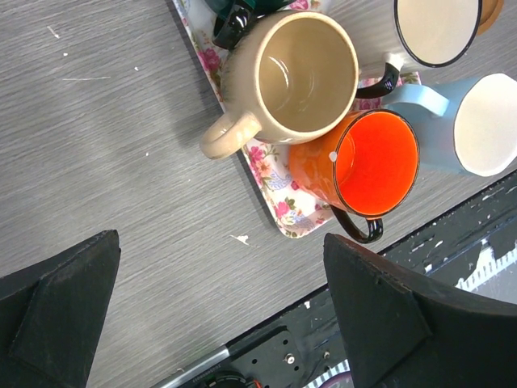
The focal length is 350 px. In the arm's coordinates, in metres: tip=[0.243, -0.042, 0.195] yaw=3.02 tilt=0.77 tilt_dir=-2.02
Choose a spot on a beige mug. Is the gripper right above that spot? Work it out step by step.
Beige mug: at (291, 70)
Where the gripper would land: (163, 186)
Error right in the picture ≈ 0.112 m
Error up in the picture ≈ 0.103 m
Picture right, in the arm's axes = (cos(yaw), sin(yaw)) = (cos(3.02), sin(3.02)) = (-0.993, 0.121)
Picture up, in the arm's axes = (-sin(yaw), cos(yaw)) = (-0.121, -0.993)
Move = error right · picture right + error up · picture up = 0.112 · (-0.993, 0.121) + 0.103 · (-0.121, -0.993) = (-0.124, -0.089) m
Target = tip + move = (0.243, -0.042) + (-0.124, -0.089) = (0.119, -0.131) m
Distance to move = √((-0.124)² + (-0.089)²) = 0.153 m
Lined up (within 0.02 m)? 0.153 ≥ 0.02, so no
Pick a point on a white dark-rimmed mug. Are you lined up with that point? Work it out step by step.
White dark-rimmed mug: at (413, 35)
Where the gripper would land: (163, 186)
Error right in the picture ≈ 0.184 m
Error up in the picture ≈ 0.122 m
Picture right, in the arm's axes = (cos(yaw), sin(yaw)) = (cos(3.02), sin(3.02)) = (-0.993, 0.121)
Picture up, in the arm's axes = (-sin(yaw), cos(yaw)) = (-0.121, -0.993)
Move = error right · picture right + error up · picture up = 0.184 · (-0.993, 0.121) + 0.122 · (-0.121, -0.993) = (-0.197, -0.099) m
Target = tip + move = (0.243, -0.042) + (-0.197, -0.099) = (0.046, -0.141) m
Distance to move = √((-0.197)² + (-0.099)²) = 0.220 m
Lined up (within 0.02 m)? 0.220 ≥ 0.02, so no
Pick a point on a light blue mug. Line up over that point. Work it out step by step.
Light blue mug: at (464, 115)
Where the gripper would land: (163, 186)
Error right in the picture ≈ 0.223 m
Error up in the picture ≈ 0.062 m
Picture right, in the arm's axes = (cos(yaw), sin(yaw)) = (cos(3.02), sin(3.02)) = (-0.993, 0.121)
Picture up, in the arm's axes = (-sin(yaw), cos(yaw)) = (-0.121, -0.993)
Move = error right · picture right + error up · picture up = 0.223 · (-0.993, 0.121) + 0.062 · (-0.121, -0.993) = (-0.229, -0.035) m
Target = tip + move = (0.243, -0.042) + (-0.229, -0.035) = (0.014, -0.077) m
Distance to move = √((-0.229)² + (-0.035)²) = 0.232 m
Lined up before the move (within 0.02 m)? 0.232 ≥ 0.02, so no
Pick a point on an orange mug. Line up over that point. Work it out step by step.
Orange mug: at (353, 167)
Where the gripper would land: (163, 186)
Error right in the picture ≈ 0.195 m
Error up in the picture ≈ 0.015 m
Picture right, in the arm's axes = (cos(yaw), sin(yaw)) = (cos(3.02), sin(3.02)) = (-0.993, 0.121)
Picture up, in the arm's axes = (-sin(yaw), cos(yaw)) = (-0.121, -0.993)
Move = error right · picture right + error up · picture up = 0.195 · (-0.993, 0.121) + 0.015 · (-0.121, -0.993) = (-0.195, 0.009) m
Target = tip + move = (0.243, -0.042) + (-0.195, 0.009) = (0.048, -0.033) m
Distance to move = √((-0.195)² + 0.009²) = 0.195 m
Lined up before the move (within 0.02 m)? 0.195 ≥ 0.02, so no
